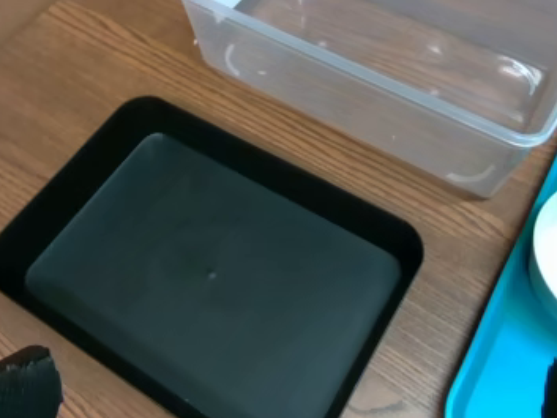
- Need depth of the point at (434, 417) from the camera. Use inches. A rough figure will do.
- 13 in
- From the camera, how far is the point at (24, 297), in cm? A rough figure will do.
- 40 cm
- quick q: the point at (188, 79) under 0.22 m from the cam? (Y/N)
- N
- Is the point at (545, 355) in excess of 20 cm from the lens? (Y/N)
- Y
